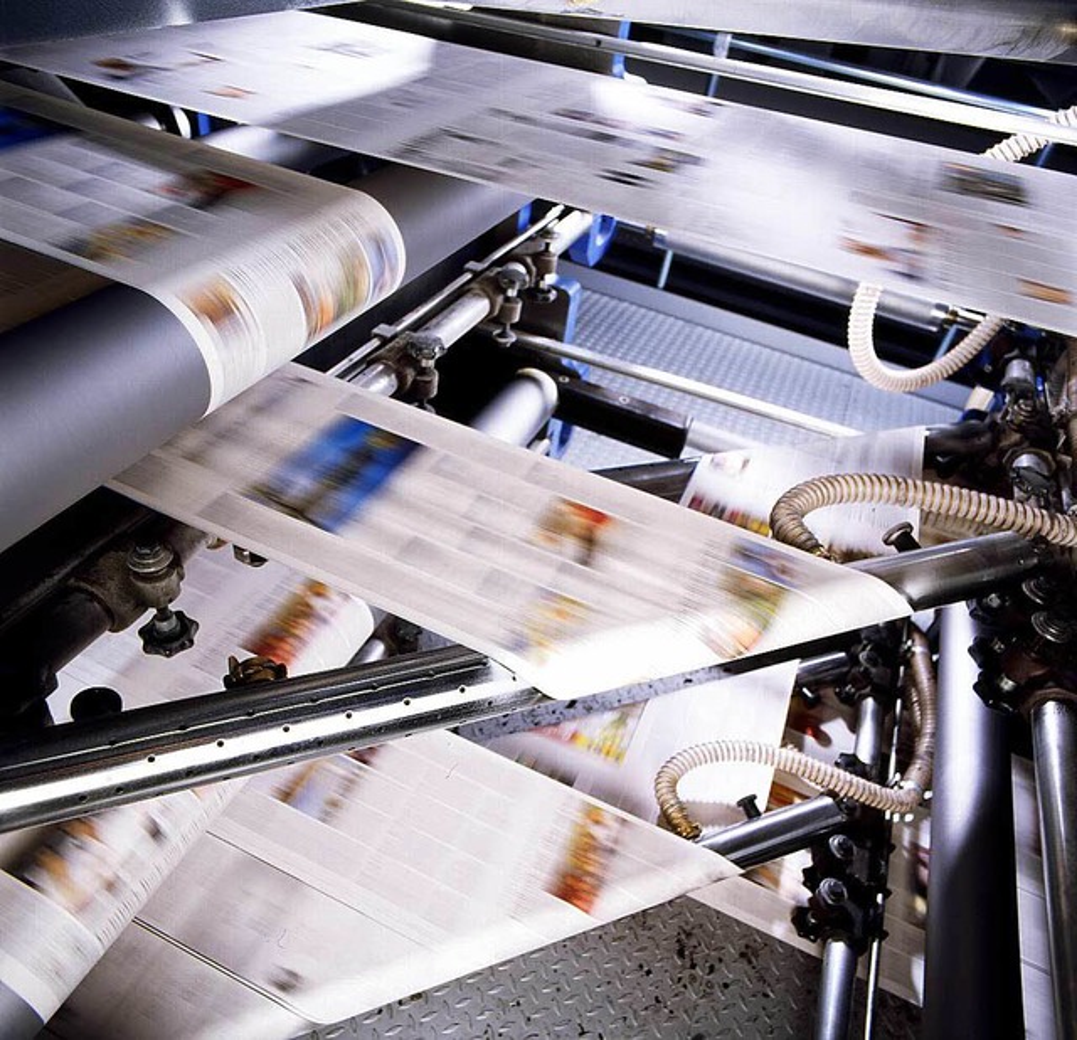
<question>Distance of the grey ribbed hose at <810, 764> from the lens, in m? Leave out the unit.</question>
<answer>1.617</answer>
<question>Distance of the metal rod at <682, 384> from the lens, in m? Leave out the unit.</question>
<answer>2.528</answer>
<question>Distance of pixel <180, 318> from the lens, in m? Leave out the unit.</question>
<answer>1.161</answer>
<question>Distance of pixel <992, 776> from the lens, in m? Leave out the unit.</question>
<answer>1.531</answer>
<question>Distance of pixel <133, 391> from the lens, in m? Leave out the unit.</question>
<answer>1.118</answer>
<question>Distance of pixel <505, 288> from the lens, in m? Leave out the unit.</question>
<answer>2.444</answer>
